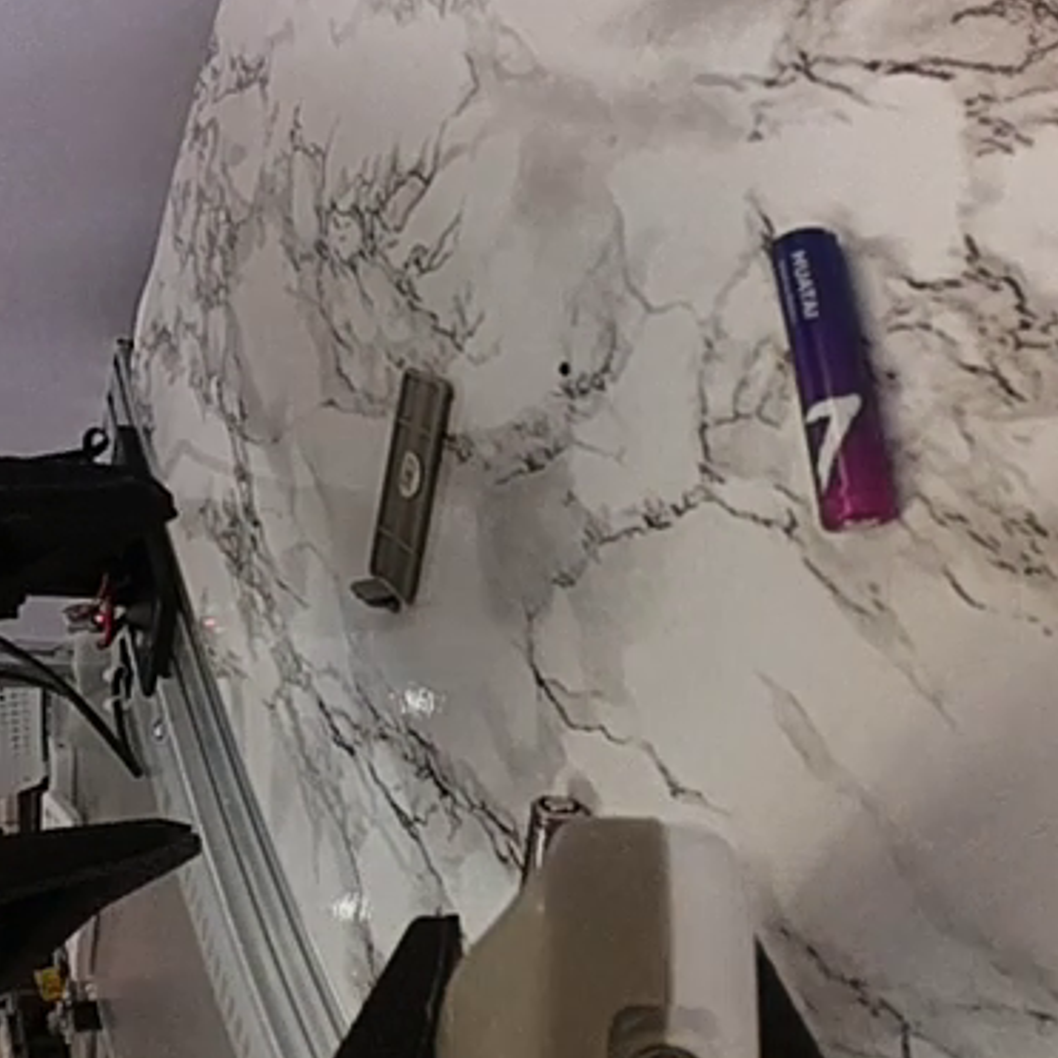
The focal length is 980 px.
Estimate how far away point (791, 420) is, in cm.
14.5
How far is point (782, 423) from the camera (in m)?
0.147
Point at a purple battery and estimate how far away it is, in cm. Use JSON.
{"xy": [856, 489], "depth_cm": 12.4}
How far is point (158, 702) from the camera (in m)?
0.467
